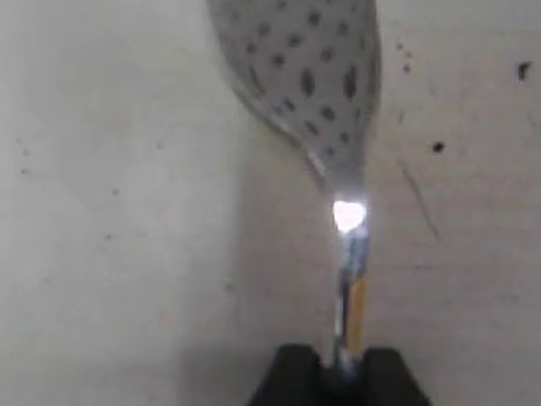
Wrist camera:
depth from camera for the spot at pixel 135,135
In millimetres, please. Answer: 121 mm
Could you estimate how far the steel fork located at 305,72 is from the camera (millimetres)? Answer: 116 mm
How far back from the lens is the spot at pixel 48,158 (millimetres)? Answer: 122 mm
